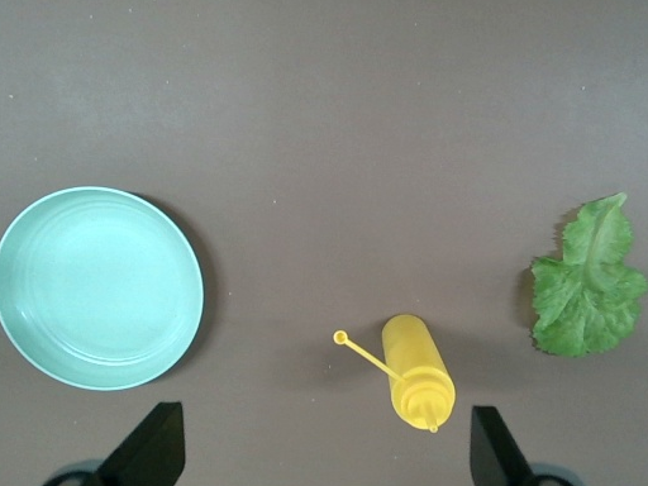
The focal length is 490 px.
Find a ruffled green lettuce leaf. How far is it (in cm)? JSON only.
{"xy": [590, 281], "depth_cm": 47.7}
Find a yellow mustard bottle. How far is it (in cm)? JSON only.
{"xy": [415, 370], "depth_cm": 36.3}
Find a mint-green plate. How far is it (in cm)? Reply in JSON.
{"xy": [94, 289], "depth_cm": 48.1}
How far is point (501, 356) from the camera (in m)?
0.504
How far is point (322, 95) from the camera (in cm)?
46.3
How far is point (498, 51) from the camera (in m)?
0.459
